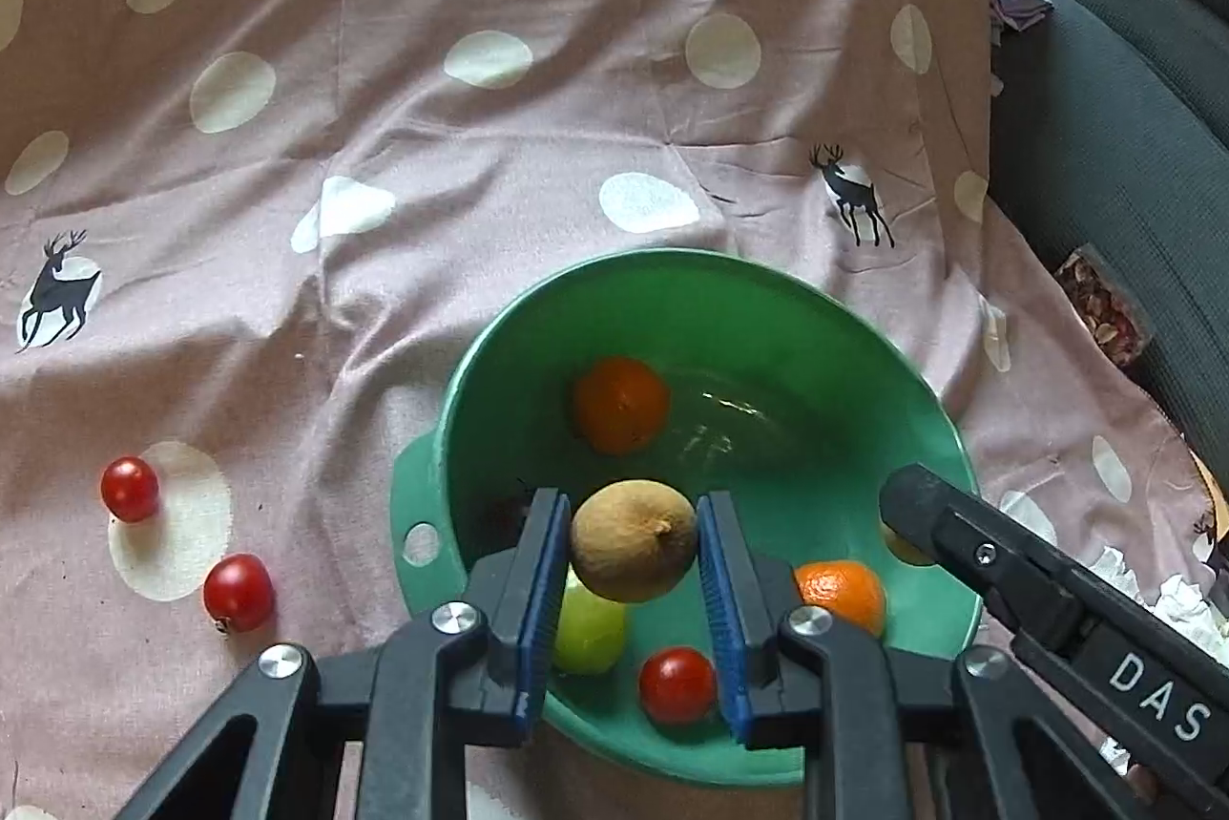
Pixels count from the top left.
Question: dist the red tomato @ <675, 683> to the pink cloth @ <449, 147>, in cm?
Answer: Estimated: 34.0 cm.

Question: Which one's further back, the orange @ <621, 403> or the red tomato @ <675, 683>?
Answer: The orange is the more distant one.

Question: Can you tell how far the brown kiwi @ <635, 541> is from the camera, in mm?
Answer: The brown kiwi @ <635, 541> sits about 107 mm away.

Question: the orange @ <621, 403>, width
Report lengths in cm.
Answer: Approximately 4.1 cm.

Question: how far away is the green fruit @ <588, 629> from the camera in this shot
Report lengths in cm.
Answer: 18.6 cm from the camera.

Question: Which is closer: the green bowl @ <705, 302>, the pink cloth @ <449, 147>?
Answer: the green bowl

